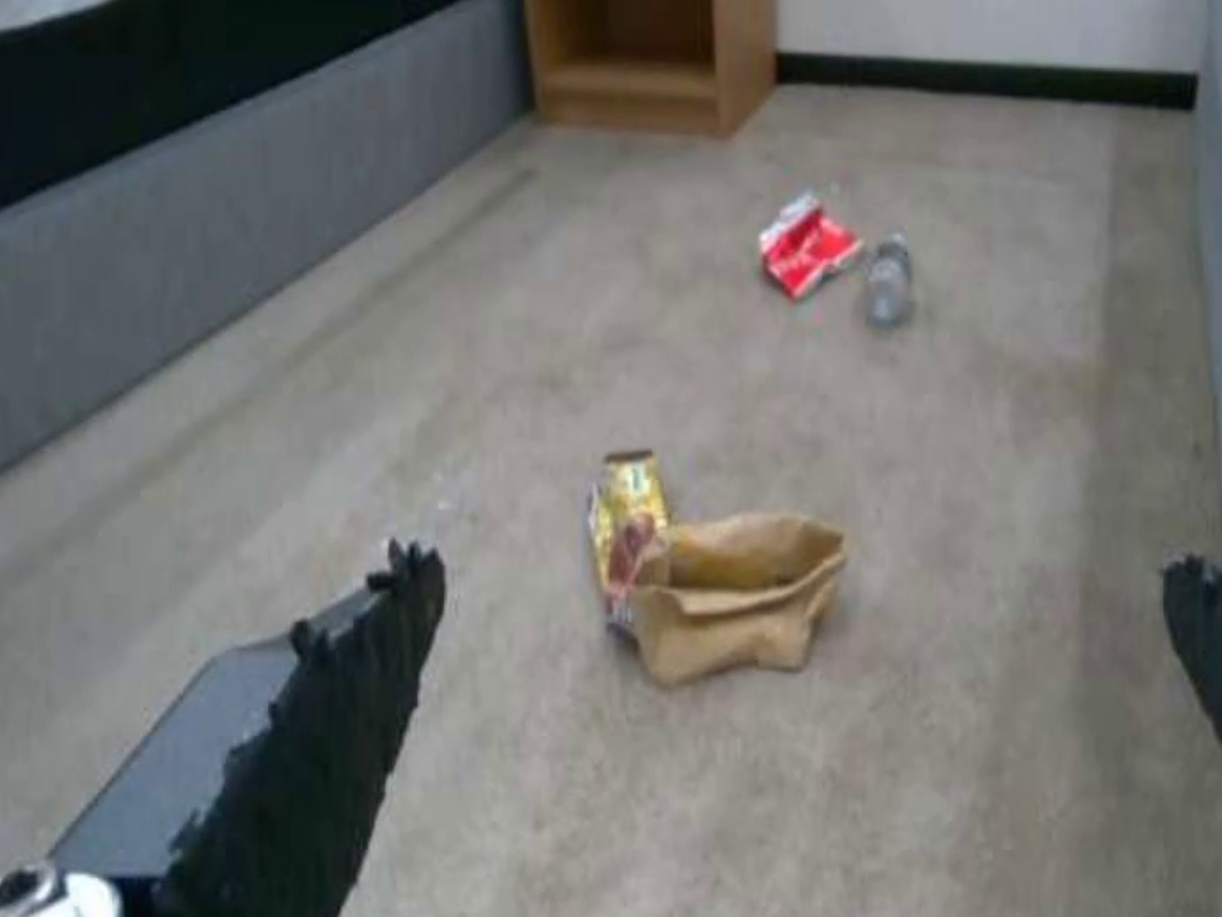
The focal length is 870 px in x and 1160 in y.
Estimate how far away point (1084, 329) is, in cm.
107.4
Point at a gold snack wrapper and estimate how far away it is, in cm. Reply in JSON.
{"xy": [627, 496], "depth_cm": 83.7}
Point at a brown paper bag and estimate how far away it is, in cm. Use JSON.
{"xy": [734, 590], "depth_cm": 71.5}
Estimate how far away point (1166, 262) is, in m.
1.187
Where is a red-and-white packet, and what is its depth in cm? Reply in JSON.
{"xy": [805, 244], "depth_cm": 120.3}
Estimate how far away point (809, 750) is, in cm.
65.0
